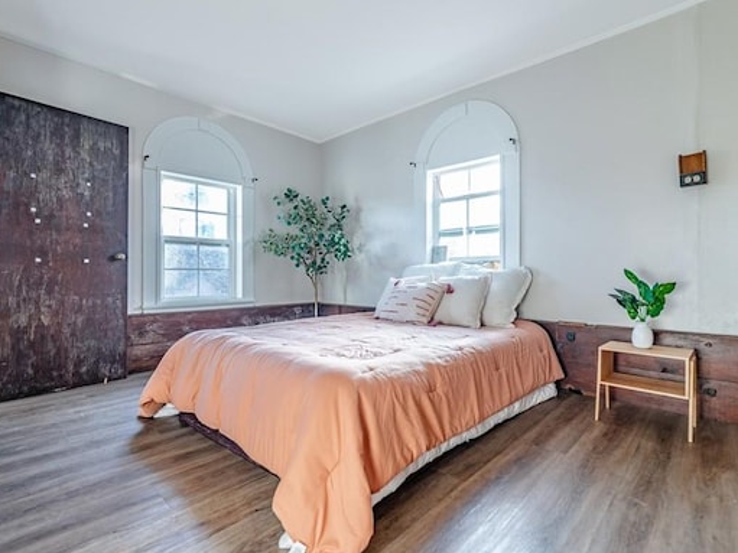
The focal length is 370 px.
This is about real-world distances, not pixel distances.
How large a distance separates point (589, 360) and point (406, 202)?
2286mm

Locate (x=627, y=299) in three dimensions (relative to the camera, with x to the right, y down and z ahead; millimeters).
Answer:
(1686, 151, 2349)

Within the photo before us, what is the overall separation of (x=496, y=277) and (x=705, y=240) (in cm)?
134

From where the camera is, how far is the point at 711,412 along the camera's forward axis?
227cm

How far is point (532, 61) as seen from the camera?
9.85 ft

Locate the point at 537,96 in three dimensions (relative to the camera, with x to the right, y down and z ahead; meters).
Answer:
(1.41, -1.50, 3.01)

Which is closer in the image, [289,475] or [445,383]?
[289,475]

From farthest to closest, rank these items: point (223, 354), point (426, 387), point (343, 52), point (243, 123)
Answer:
point (243, 123), point (343, 52), point (223, 354), point (426, 387)

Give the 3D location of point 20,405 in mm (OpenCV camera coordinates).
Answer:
(-2425, 898, 2701)

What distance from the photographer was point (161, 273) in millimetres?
3634

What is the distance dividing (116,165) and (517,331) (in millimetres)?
3616

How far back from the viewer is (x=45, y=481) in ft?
5.63

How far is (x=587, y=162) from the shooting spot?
108 inches

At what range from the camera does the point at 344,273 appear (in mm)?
4742

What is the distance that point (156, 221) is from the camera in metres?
3.59

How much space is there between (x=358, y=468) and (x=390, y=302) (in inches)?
76.1

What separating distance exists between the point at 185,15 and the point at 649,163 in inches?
132

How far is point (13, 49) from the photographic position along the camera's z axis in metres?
2.88

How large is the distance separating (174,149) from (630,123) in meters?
3.93

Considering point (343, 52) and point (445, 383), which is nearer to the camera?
point (445, 383)

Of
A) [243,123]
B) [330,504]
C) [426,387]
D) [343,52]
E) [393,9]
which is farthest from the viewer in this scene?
[243,123]

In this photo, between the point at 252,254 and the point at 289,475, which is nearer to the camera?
the point at 289,475

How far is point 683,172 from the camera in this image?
91.1 inches
